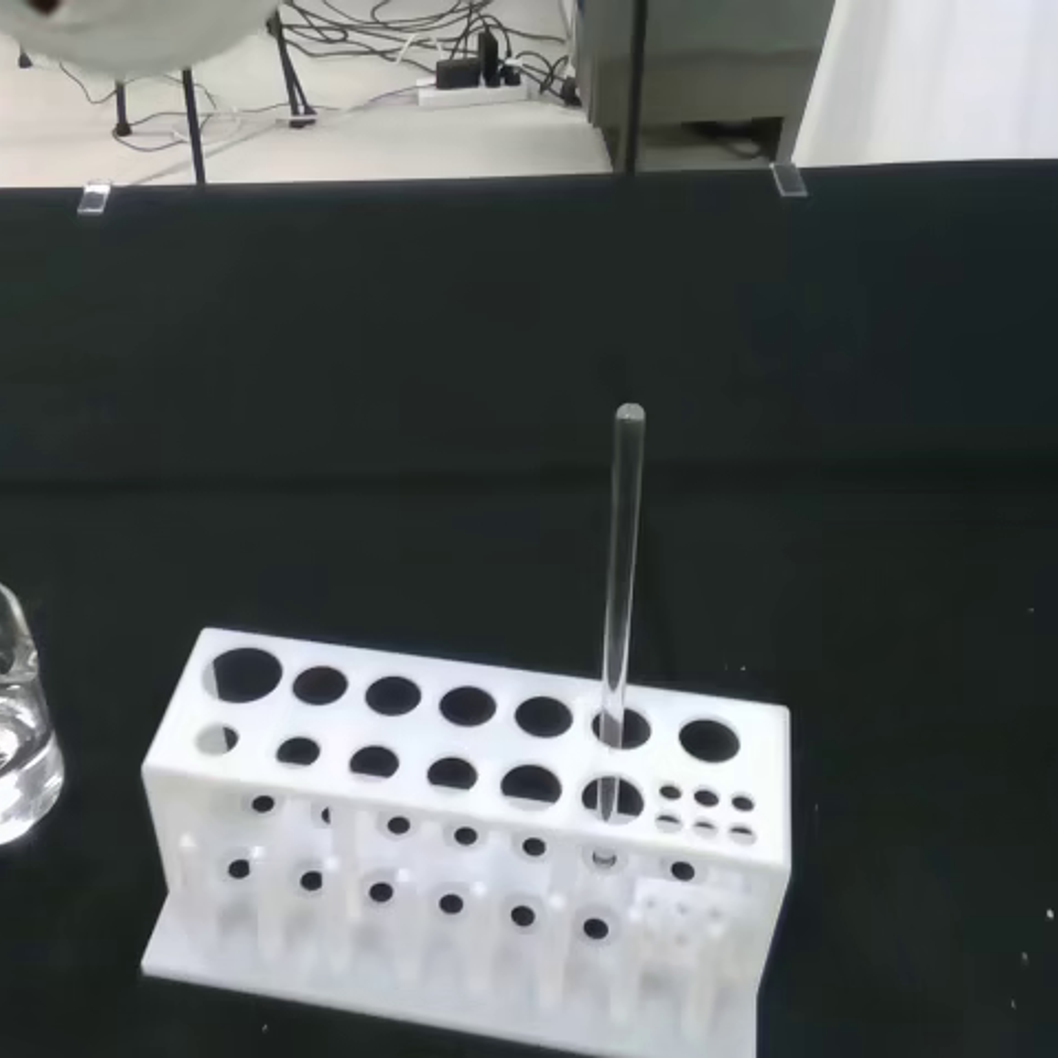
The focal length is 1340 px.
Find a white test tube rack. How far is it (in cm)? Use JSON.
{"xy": [468, 849], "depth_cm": 54.9}
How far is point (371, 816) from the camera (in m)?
0.561
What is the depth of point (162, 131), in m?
2.618
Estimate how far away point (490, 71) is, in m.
2.721
